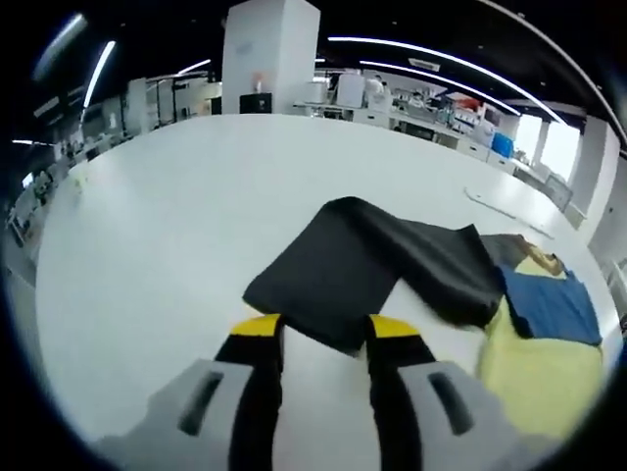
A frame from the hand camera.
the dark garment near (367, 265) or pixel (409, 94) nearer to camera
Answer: the dark garment near (367, 265)
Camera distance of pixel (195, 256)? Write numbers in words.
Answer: sixteen centimetres
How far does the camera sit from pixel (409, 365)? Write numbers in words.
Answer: six centimetres
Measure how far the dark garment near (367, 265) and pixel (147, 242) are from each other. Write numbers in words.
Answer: twenty-three centimetres
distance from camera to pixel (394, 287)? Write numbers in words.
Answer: sixteen centimetres
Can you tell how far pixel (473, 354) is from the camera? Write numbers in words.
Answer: ten centimetres
